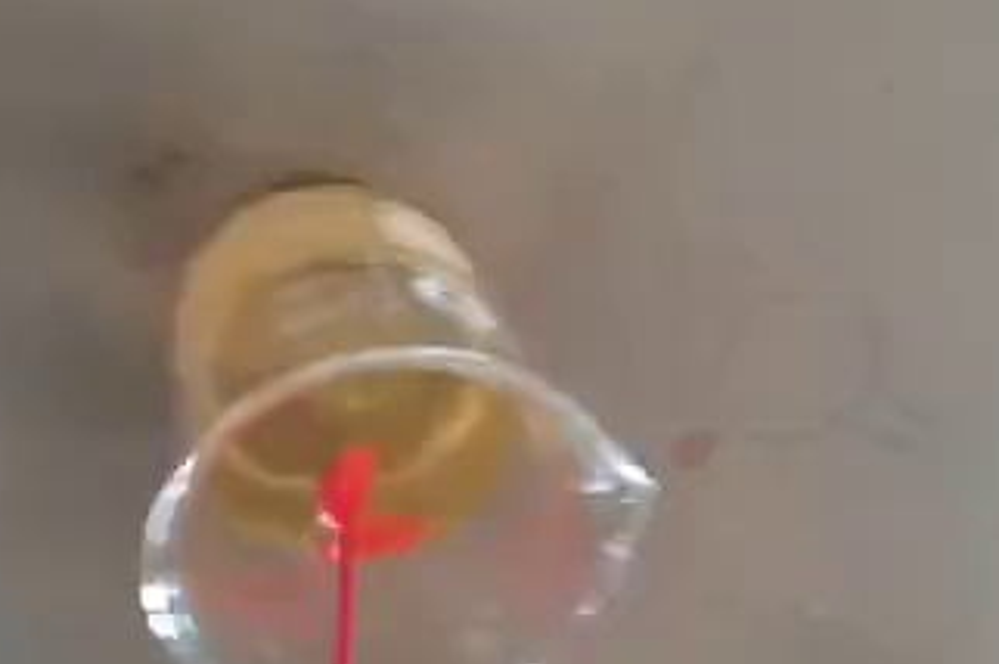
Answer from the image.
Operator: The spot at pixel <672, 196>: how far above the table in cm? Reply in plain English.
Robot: The spot at pixel <672, 196> is 0.0 cm above the table.
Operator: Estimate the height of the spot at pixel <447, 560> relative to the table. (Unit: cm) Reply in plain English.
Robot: Relative to the table, the height of the spot at pixel <447, 560> is 6.0 cm.
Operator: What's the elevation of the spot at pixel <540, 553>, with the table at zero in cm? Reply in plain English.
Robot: The spot at pixel <540, 553> is 7.7 cm above the table.
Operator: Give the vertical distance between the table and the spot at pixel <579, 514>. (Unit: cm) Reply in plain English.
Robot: Measured up from the table, the spot at pixel <579, 514> is at 8.1 cm.
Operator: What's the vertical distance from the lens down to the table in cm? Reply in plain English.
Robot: The lens's height over the table is 25.3 cm.
